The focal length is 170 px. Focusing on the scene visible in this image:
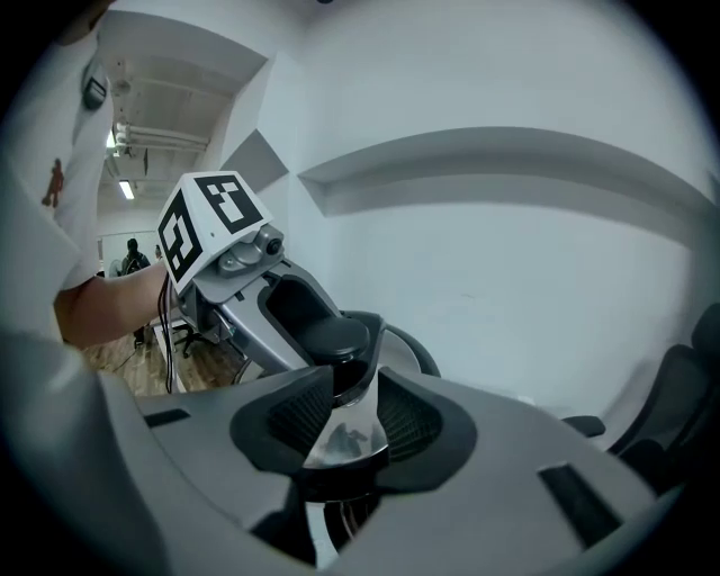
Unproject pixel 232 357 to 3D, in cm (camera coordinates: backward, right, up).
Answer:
(-164.8, -149.3, -87.0)

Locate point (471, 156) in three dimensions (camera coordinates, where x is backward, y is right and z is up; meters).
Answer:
(-0.390, 0.343, 0.385)

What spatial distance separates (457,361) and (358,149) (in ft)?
2.485

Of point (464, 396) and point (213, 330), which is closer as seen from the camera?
point (464, 396)

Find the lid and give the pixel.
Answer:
[341, 434]

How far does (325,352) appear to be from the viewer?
128 millimetres

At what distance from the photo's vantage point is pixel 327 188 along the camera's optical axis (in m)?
0.681

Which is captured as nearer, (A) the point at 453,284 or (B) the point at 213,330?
(B) the point at 213,330

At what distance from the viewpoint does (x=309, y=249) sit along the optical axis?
67.0 cm

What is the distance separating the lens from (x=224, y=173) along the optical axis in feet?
0.365

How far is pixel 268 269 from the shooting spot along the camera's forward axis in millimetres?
155

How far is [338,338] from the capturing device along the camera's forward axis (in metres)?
0.146

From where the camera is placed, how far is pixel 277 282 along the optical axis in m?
0.161

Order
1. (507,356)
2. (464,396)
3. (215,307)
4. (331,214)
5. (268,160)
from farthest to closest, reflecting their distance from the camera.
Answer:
(331,214) > (268,160) > (507,356) > (215,307) > (464,396)

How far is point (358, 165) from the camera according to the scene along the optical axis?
1.698 feet

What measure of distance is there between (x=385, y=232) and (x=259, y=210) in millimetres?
500

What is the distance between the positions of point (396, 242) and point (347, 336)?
48.9cm

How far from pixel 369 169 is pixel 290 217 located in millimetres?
335
